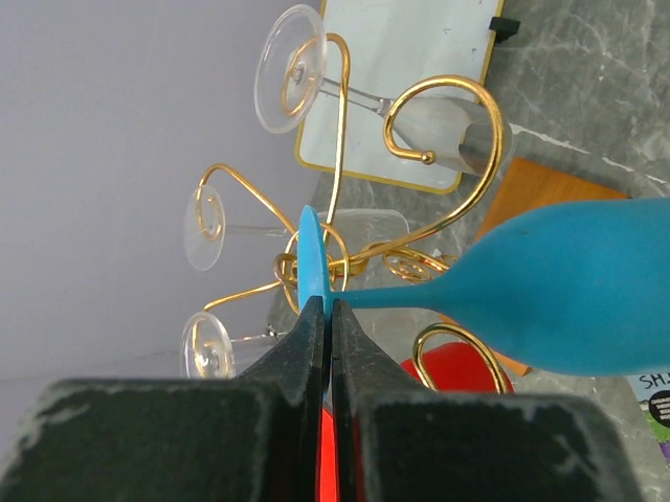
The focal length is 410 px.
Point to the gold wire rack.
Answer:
(456, 82)

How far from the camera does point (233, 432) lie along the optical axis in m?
0.032

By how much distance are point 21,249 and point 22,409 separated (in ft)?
0.706

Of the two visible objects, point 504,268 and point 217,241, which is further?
point 217,241

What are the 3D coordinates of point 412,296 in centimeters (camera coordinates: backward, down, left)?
(-16.4, 1.7, -3.2)

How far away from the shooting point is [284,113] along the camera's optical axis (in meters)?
0.235

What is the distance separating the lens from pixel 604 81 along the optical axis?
40.3 centimetres

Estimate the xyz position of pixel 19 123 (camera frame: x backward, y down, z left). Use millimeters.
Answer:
(-431, -138, 334)

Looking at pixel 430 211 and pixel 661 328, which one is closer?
pixel 661 328

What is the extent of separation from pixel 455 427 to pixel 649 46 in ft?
1.614

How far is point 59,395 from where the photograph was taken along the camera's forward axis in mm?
34

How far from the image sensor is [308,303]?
0.437 ft

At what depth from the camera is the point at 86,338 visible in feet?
1.983

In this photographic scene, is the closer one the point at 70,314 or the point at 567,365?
the point at 567,365

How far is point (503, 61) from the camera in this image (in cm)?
47.8

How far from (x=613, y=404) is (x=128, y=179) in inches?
23.87

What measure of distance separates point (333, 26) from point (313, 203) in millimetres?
299

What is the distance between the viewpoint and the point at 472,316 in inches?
6.45
